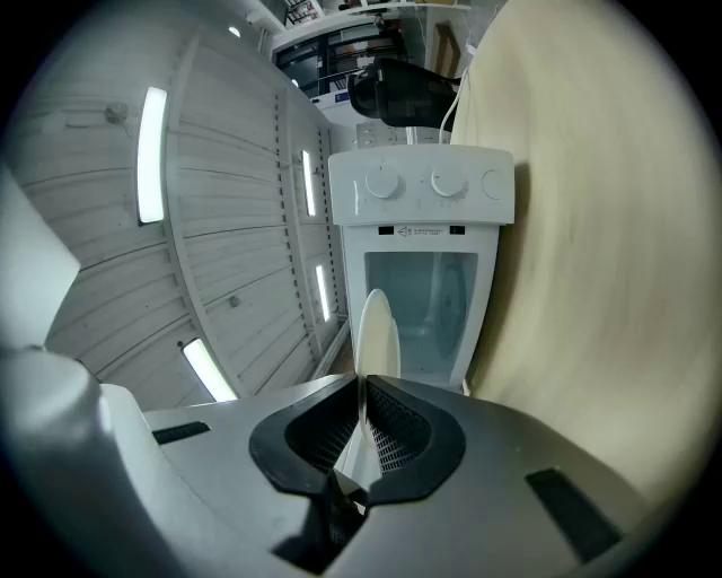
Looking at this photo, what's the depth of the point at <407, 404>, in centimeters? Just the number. 6.8
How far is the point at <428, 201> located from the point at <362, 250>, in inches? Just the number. 4.2
